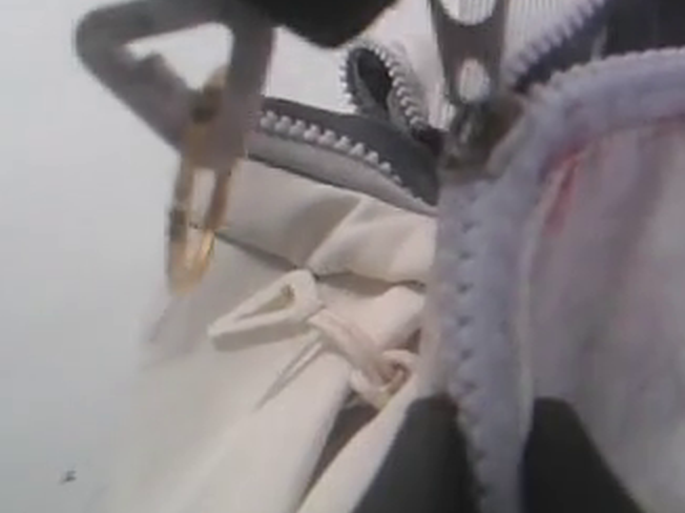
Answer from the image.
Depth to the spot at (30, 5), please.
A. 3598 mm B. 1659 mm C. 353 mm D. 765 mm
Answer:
C. 353 mm
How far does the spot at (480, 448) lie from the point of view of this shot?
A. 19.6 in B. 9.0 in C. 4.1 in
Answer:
C. 4.1 in
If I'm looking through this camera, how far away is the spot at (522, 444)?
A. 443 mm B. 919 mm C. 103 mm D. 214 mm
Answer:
C. 103 mm
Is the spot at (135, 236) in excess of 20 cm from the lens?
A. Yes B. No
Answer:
A. Yes
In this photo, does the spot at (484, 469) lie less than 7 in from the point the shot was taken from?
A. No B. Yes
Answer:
B. Yes
